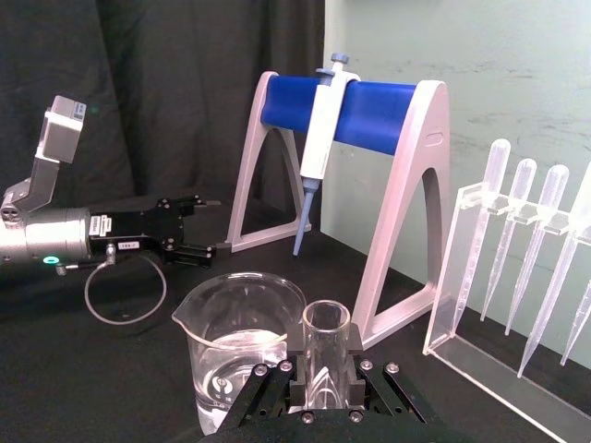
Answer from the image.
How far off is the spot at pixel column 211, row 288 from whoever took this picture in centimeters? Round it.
30
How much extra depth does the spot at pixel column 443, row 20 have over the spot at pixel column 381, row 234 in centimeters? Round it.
32
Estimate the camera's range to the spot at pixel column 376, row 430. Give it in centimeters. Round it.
9
